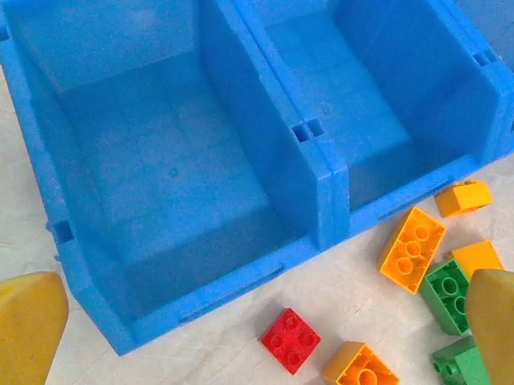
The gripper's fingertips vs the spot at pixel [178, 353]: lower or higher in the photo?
higher
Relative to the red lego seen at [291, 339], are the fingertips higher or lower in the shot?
higher
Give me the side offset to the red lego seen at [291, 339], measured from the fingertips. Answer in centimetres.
right: 2.0
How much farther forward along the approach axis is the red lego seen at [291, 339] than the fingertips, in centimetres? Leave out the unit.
12.3
